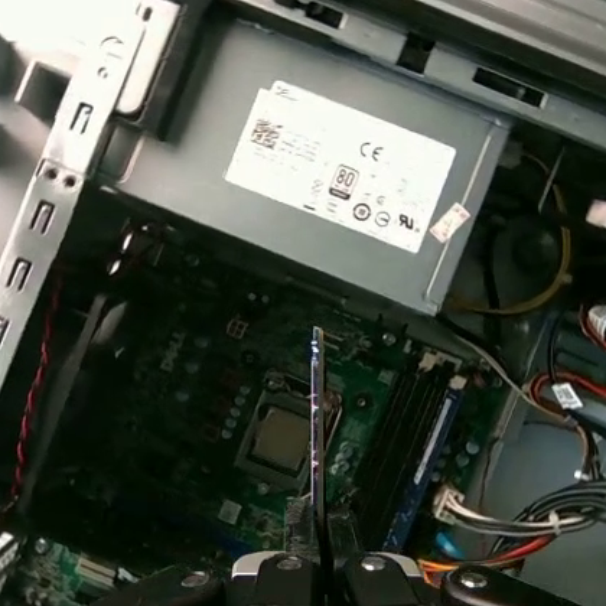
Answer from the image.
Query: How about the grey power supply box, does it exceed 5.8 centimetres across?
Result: Yes.
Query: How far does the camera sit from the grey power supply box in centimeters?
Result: 21.6 centimetres.
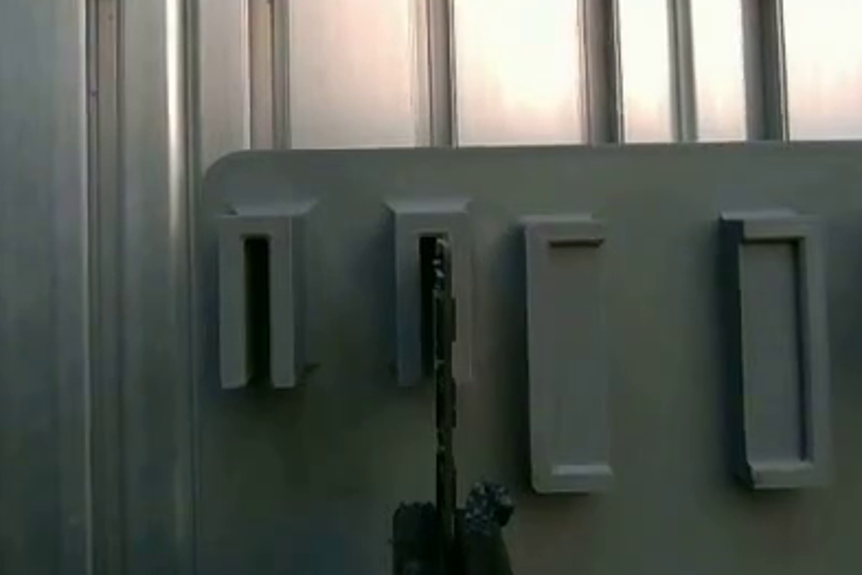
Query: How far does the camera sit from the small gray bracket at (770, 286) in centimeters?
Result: 19.1 centimetres.
